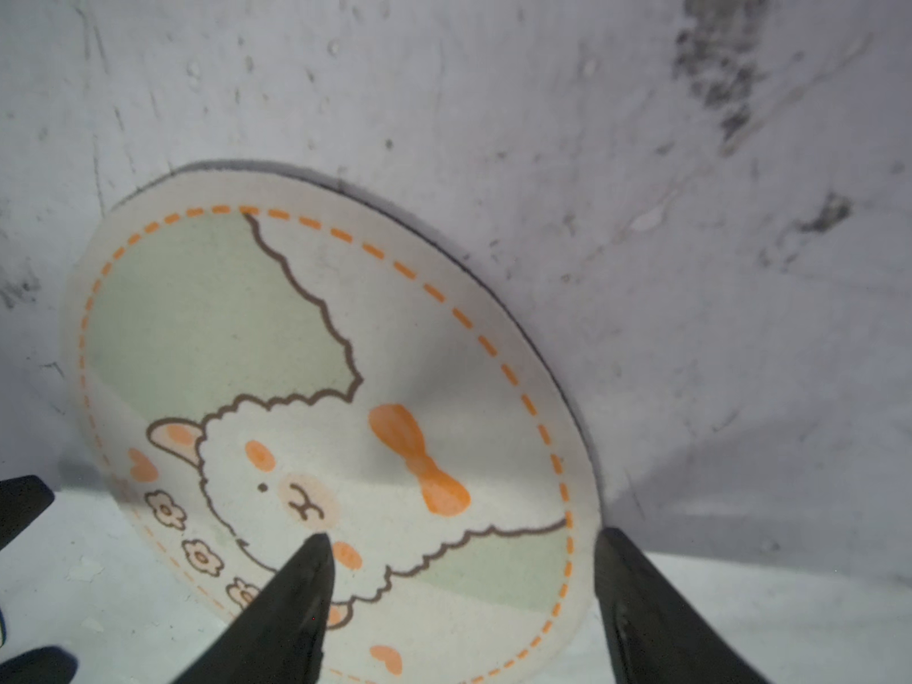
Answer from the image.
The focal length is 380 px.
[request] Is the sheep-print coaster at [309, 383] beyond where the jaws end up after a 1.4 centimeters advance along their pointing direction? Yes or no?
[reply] Yes
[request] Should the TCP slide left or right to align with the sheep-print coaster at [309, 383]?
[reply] Left
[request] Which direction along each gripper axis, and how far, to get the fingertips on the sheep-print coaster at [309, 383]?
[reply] 4.3 centimeters left, 2.9 centimeters up, 2.8 centimeters forward
